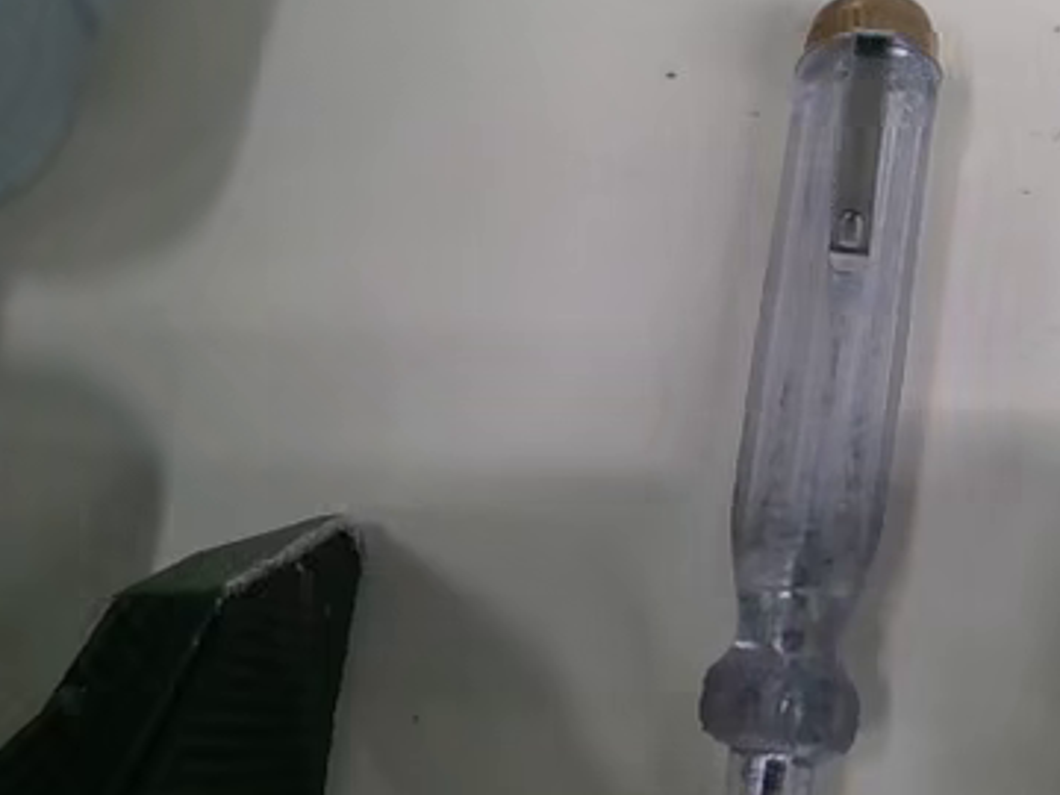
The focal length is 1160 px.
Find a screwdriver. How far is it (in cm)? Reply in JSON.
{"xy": [778, 705], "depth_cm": 9.0}
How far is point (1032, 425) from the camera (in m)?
0.105
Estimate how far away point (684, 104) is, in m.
0.115
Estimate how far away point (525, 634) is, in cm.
10.2
